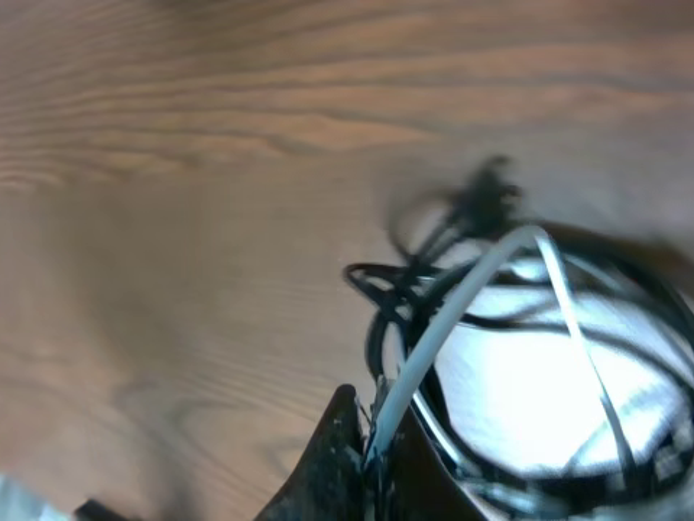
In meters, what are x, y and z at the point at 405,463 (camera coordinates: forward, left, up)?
(0.065, -0.008, -0.028)

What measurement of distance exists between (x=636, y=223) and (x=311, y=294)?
6.93 inches

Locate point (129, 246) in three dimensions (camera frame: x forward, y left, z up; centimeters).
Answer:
(38.6, 17.8, 1.1)

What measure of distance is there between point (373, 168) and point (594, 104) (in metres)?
0.104

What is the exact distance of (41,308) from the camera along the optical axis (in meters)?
0.514

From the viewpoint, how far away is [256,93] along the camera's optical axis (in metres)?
0.270

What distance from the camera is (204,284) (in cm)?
34.4

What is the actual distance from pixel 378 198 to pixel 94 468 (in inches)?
20.45

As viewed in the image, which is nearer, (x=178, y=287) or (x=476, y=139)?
(x=476, y=139)

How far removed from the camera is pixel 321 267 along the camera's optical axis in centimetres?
27.8

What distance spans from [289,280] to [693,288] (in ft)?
0.677

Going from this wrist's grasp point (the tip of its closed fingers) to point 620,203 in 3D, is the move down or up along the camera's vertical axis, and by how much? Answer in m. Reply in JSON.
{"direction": "up", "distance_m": 0.057}

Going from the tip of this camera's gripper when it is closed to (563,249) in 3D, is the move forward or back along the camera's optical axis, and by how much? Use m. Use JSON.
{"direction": "forward", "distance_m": 0.103}

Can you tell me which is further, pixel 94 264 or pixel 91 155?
pixel 94 264

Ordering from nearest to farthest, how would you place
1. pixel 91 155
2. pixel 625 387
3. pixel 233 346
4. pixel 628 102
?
pixel 628 102 < pixel 625 387 < pixel 233 346 < pixel 91 155

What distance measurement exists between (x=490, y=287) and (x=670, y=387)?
0.082 meters

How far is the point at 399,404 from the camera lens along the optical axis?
85 millimetres

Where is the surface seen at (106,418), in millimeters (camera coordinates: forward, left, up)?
(499, 255, -168)

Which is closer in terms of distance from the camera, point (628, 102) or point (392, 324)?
point (628, 102)

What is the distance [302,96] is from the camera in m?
0.253

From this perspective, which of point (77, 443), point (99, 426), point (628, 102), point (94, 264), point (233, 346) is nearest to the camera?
point (628, 102)

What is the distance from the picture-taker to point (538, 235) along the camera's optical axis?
203mm

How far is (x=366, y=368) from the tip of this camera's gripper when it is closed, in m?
0.187

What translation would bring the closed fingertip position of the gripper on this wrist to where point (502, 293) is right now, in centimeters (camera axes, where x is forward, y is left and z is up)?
(12.3, -7.1, 1.9)

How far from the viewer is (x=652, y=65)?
0.166 meters

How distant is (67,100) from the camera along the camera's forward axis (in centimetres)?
38.0

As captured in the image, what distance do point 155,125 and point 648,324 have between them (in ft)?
1.033
